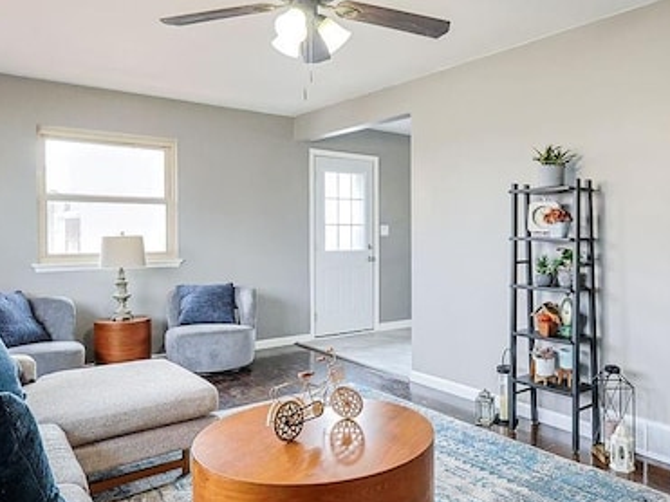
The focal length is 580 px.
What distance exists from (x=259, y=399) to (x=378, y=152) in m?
3.63

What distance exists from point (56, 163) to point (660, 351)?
4.89m

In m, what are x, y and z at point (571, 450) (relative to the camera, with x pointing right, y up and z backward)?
(1.33, -1.12, -3.12)

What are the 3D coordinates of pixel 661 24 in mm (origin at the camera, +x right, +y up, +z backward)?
(1764, 1226, -2899)

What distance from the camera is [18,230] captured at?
5.08 meters

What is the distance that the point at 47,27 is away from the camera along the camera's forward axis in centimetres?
378

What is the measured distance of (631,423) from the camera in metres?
3.11

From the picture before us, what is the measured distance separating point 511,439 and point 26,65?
4397mm

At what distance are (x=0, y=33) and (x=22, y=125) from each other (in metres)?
1.27

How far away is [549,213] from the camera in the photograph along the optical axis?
3351mm

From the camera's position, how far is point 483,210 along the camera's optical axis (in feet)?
13.3

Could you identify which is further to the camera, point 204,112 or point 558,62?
point 204,112

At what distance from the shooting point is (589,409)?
10.9 ft

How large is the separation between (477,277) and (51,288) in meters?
3.57

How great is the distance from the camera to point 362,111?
5312 mm

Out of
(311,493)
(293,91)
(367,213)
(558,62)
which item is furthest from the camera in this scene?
(367,213)

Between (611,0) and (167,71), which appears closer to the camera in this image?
(611,0)

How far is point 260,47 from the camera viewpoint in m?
4.00

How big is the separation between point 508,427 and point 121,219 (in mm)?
3901

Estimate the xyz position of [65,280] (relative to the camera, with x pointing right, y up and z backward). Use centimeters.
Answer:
(-225, -25, -528)

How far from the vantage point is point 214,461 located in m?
2.09

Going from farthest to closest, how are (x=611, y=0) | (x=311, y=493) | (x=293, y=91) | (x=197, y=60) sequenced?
(x=293, y=91)
(x=197, y=60)
(x=611, y=0)
(x=311, y=493)

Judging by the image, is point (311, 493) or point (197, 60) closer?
point (311, 493)
